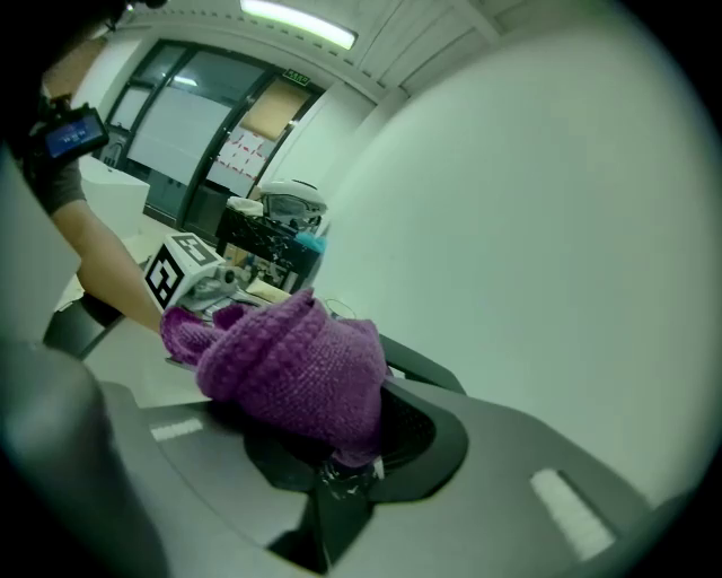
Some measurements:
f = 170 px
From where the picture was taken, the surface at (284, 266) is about 81.7 centimetres away.
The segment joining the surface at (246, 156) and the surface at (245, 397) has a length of 278.5 centimetres.
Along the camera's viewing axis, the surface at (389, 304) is 31.3 centimetres out.
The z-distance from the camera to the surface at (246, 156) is 163.2 centimetres.
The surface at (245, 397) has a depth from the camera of 5.1 centimetres.
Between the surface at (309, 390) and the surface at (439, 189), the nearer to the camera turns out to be the surface at (309, 390).
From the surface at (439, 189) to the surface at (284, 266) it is 75.5 centimetres.
